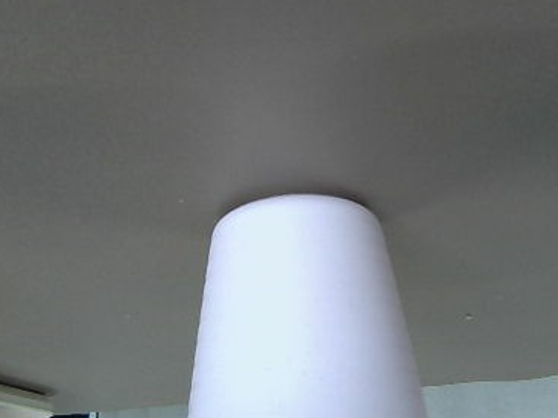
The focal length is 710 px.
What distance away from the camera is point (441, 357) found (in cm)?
49.0

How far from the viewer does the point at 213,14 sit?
0.457 ft

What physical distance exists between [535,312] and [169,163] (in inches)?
10.18

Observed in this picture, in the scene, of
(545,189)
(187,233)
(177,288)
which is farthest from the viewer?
(177,288)

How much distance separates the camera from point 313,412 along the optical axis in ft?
0.594

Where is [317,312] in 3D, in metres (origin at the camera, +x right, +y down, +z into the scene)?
(0.011, 0.028, 0.196)

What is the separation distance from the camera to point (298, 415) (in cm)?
18.1

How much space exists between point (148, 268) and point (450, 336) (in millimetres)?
220

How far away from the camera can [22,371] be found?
0.457 m

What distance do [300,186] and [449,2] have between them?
9.2 cm

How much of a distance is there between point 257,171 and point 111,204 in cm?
5.0

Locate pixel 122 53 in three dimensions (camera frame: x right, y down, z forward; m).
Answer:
(-0.033, -0.033, 0.151)

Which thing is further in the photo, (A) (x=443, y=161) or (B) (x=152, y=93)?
(A) (x=443, y=161)

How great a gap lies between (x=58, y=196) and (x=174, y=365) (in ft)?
0.894

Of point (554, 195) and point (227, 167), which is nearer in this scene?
point (227, 167)

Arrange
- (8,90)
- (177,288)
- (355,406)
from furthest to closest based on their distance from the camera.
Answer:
(177,288) > (355,406) > (8,90)

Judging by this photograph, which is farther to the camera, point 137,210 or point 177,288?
point 177,288

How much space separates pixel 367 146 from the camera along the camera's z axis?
0.196 metres

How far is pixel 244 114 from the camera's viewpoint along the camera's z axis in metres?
0.176

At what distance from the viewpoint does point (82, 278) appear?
0.953 ft

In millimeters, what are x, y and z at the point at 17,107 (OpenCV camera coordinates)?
(-61, -24, 168)

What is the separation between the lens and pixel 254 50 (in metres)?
0.151

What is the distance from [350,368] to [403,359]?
0.022 meters
